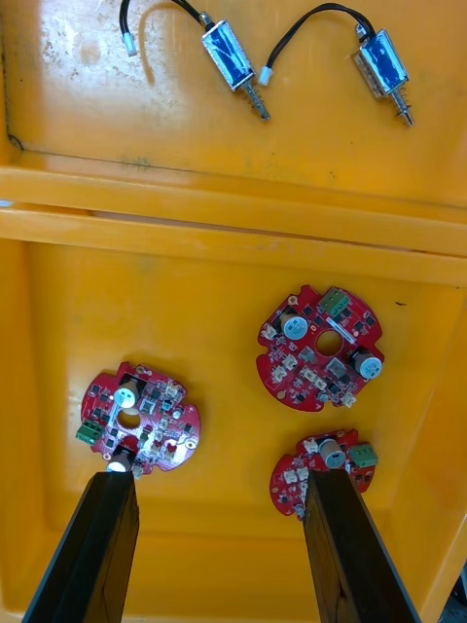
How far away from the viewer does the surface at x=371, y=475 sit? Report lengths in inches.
12.6 in
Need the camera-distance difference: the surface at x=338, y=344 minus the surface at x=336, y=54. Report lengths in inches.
2.4 in
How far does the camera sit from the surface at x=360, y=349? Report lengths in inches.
10.7 in
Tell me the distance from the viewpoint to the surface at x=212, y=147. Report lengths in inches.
9.0 in
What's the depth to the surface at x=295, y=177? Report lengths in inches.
9.3 in
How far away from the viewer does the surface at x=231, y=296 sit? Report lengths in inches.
10.3 in
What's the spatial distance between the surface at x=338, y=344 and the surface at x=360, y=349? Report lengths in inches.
0.6 in
